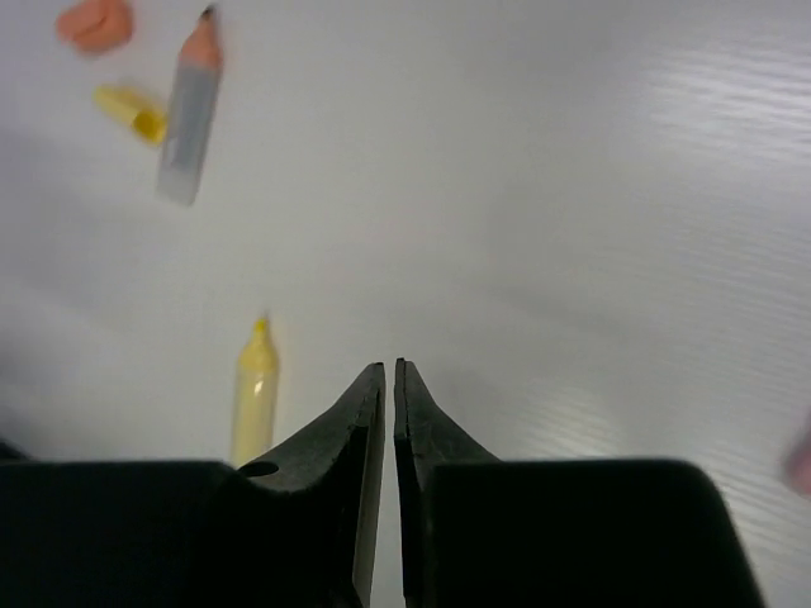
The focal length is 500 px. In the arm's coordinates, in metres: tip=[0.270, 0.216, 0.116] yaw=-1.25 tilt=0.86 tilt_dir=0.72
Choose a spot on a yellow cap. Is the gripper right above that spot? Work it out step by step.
Yellow cap: at (124, 104)
Where the gripper would land: (479, 330)
Offset right in the image ≈ -0.200 m
Offset up in the image ≈ 0.122 m
Image right, in the arm's axes = (cos(yaw), sin(yaw)) = (cos(-1.25), sin(-1.25)) = (0.315, -0.949)
Image up, in the arm's axes = (-sin(yaw), cos(yaw)) = (0.949, 0.315)
Move = offset right × image right + offset up × image up = -0.200 × (0.315, -0.949) + 0.122 × (0.949, 0.315) = (0.053, 0.228) m
Target = tip + move = (0.270, 0.216) + (0.053, 0.228) = (0.323, 0.444) m
Length of the move = √(0.053² + 0.228²) = 0.234 m
Lined up (within 0.02 m)? 0.234 ≥ 0.02, so no
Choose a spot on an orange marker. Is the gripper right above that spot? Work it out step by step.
Orange marker: at (195, 79)
Where the gripper would land: (479, 330)
Offset right in the image ≈ -0.146 m
Offset up in the image ≈ 0.128 m
Image right, in the arm's axes = (cos(yaw), sin(yaw)) = (cos(-1.25), sin(-1.25)) = (0.315, -0.949)
Image up, in the arm's axes = (-sin(yaw), cos(yaw)) = (0.949, 0.315)
Move = offset right × image right + offset up × image up = -0.146 × (0.315, -0.949) + 0.128 × (0.949, 0.315) = (0.075, 0.179) m
Target = tip + move = (0.270, 0.216) + (0.075, 0.179) = (0.345, 0.395) m
Length of the move = √(0.075² + 0.179²) = 0.194 m
Lined up (within 0.02 m)? 0.194 ≥ 0.02, so no
